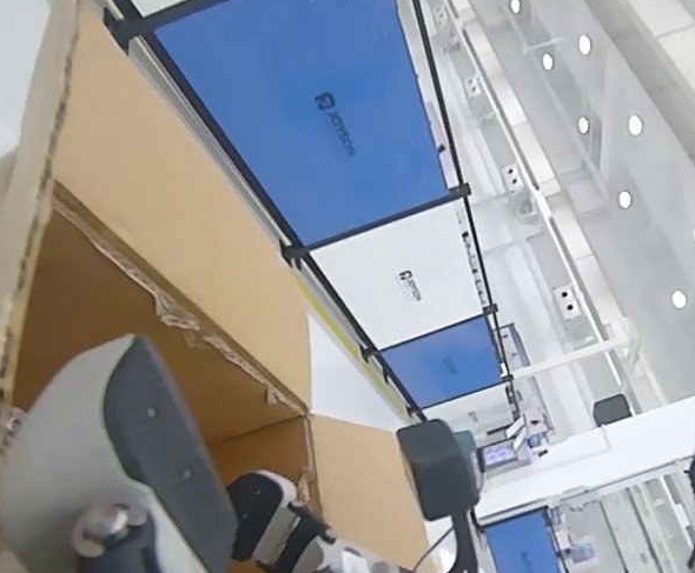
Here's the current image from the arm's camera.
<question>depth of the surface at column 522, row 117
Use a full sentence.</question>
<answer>From the lens, the surface at column 522, row 117 is about 9.76 m away.</answer>
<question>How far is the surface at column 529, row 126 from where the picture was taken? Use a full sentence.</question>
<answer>From the lens, the surface at column 529, row 126 is about 9.81 m away.</answer>
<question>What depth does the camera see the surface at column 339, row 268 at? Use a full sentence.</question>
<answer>In camera coordinates, the surface at column 339, row 268 has a depth of 3.84 m.</answer>
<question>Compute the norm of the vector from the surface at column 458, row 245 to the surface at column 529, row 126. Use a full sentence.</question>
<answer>The distance of the surface at column 458, row 245 from the surface at column 529, row 126 is about 6.92 m.</answer>
